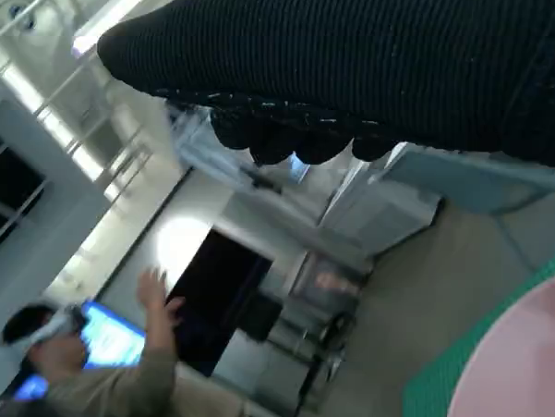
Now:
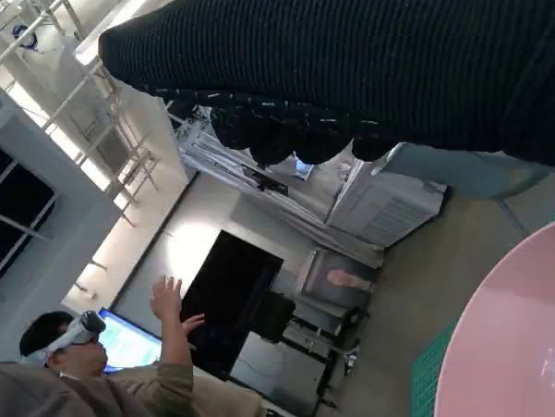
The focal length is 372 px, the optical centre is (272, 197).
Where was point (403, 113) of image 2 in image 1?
on the gripper
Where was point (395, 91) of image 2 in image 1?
on the gripper
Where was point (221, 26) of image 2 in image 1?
moved
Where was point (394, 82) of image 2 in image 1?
on the gripper
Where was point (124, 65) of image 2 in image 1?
on the gripper
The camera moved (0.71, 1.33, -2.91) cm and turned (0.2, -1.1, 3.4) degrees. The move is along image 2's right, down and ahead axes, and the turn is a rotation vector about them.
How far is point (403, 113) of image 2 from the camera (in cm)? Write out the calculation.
Match in image 1: it moves with the camera, so can't triangulate
Estimated depth ≈ 7.4 cm
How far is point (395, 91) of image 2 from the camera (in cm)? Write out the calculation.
Match in image 1: it moves with the camera, so can't triangulate
Estimated depth ≈ 7.2 cm
